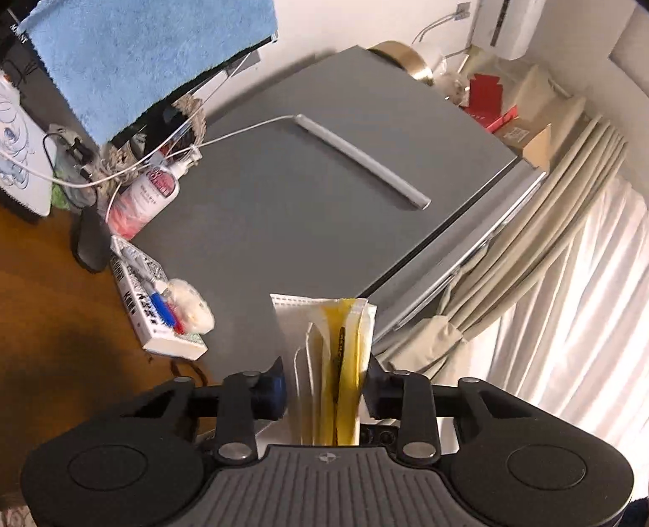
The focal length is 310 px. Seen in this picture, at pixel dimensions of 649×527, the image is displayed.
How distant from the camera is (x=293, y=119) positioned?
0.577 m

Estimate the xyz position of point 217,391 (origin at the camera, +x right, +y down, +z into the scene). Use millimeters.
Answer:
(-33, 38, 86)

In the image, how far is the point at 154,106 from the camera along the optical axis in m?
0.431

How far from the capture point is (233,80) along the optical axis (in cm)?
63.5

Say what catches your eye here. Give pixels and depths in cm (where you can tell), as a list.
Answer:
- grey fridge (312, 195): 52.2 cm
- desk (43, 313)
- white fluffy ball (193, 307): 40.4 cm
- shopping bag (328, 363): 11.7 cm
- pink pump bottle (143, 195): 43.9 cm
- blue towel (135, 52): 32.0 cm

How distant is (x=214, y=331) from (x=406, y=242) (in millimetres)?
333

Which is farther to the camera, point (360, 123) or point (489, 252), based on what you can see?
point (489, 252)

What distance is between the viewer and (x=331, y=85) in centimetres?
61.1

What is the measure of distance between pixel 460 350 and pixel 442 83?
0.674 m

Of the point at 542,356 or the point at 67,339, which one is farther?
the point at 542,356

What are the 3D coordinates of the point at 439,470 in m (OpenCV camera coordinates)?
(0.024, 0.042, 0.052)

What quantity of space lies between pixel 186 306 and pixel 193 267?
129 mm

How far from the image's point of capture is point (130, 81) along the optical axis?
355mm

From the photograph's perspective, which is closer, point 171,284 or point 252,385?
point 252,385

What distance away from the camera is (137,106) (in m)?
0.401

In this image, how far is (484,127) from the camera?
0.549 metres

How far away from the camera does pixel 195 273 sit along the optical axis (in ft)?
1.646

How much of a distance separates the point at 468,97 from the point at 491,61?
1.127 metres
